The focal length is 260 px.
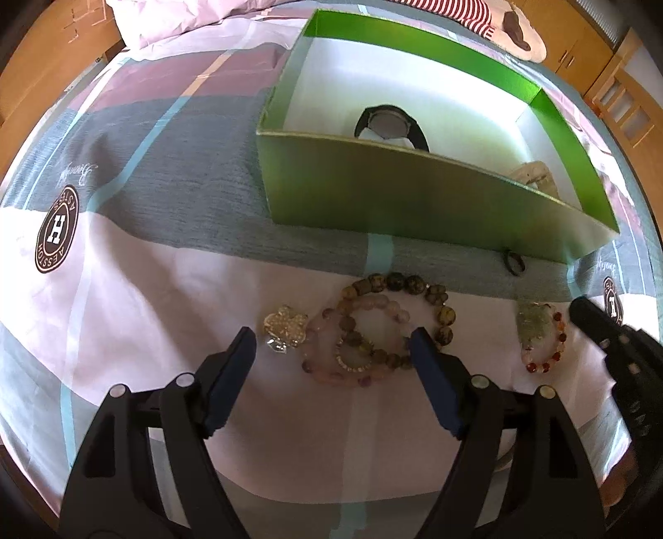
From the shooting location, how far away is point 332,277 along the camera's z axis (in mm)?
140

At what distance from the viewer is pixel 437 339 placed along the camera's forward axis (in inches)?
5.24

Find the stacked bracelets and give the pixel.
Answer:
(379, 328)

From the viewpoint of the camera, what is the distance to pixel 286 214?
13.7cm

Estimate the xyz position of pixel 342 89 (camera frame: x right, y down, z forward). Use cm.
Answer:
(1.1, -16.5, 20.2)

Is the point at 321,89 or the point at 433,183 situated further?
the point at 321,89

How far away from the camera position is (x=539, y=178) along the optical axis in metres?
0.152

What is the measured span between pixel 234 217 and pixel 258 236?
0.83 inches

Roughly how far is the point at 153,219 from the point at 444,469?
0.248 meters

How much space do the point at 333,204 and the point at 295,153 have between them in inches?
1.54

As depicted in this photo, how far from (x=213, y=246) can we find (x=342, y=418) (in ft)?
0.392

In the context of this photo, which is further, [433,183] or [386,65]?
[386,65]

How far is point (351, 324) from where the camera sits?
5.14 inches

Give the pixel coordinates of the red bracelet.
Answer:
(547,348)

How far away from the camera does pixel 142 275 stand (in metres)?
0.124

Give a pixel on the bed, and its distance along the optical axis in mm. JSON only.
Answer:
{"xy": [145, 290], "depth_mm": 116}

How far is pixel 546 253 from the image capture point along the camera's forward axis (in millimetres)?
155

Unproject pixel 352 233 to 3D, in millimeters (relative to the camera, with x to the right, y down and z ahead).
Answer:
(12, -18, 150)

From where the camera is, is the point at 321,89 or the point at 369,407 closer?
the point at 369,407

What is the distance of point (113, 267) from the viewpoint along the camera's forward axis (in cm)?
11.1
